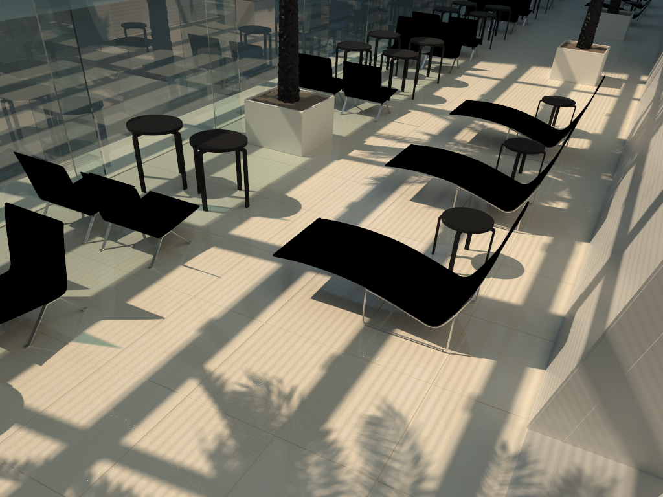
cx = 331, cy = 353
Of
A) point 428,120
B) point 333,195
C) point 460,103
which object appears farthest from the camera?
point 460,103

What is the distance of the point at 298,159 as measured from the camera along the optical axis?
835 centimetres

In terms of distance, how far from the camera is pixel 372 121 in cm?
985

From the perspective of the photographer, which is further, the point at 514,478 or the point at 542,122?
the point at 542,122

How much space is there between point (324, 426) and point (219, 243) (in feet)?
9.76

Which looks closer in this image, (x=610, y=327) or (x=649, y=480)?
(x=610, y=327)

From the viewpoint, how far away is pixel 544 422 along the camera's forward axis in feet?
13.9

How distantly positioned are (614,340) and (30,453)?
158 inches

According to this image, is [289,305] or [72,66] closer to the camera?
[289,305]

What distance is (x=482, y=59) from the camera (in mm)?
13946

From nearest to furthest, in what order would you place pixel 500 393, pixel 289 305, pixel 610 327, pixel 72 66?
1. pixel 610 327
2. pixel 500 393
3. pixel 289 305
4. pixel 72 66

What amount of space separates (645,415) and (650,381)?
29cm

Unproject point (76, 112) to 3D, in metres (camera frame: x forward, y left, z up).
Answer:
(6.44, 2.91, 2.75)

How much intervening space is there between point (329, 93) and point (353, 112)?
47.0 inches

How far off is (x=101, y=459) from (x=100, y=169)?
4254mm

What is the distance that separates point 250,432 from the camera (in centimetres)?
419

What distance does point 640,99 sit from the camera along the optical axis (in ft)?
38.0

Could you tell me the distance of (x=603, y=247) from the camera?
5595 mm

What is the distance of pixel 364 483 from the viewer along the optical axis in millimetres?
3882

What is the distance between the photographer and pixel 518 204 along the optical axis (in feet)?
21.9

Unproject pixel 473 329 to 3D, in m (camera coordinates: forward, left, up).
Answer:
(5.31, -1.34, 0.22)

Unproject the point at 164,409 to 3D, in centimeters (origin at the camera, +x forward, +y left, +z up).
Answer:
(432, 128, -43)

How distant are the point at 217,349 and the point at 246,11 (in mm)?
6634
